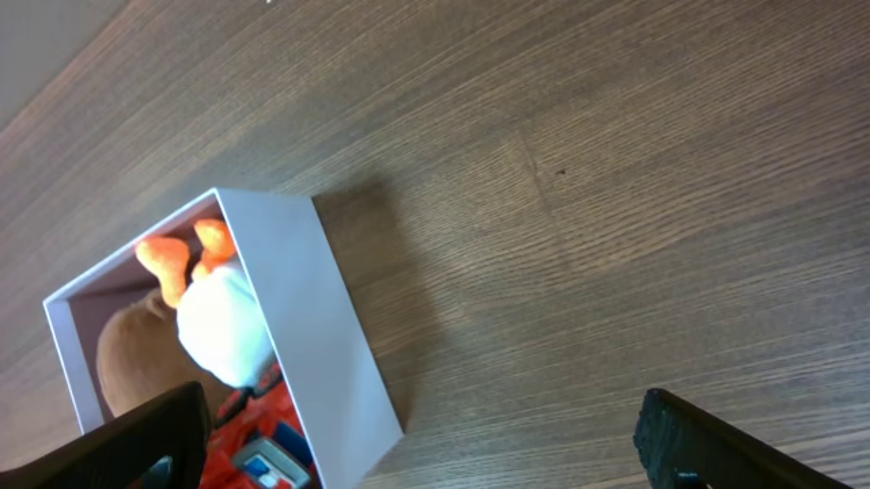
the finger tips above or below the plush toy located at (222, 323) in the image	below
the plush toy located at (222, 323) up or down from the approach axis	down
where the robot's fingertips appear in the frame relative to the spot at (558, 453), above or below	above
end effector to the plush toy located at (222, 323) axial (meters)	0.163
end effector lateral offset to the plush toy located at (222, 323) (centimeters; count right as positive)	-13.6
